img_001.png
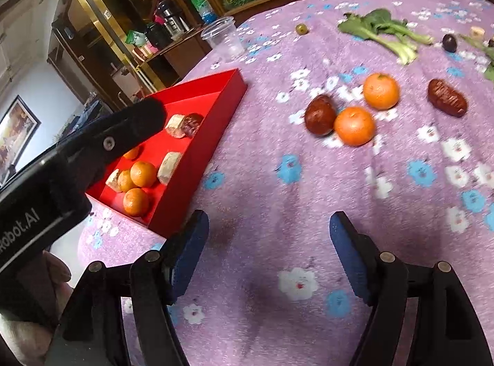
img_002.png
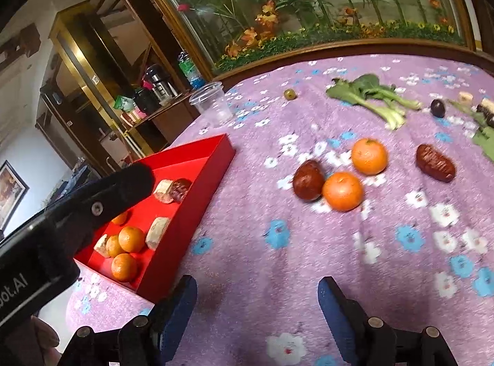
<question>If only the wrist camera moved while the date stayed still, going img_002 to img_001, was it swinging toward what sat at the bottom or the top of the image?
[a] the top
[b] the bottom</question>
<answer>[b] the bottom</answer>
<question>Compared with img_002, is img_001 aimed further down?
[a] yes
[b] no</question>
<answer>[a] yes</answer>
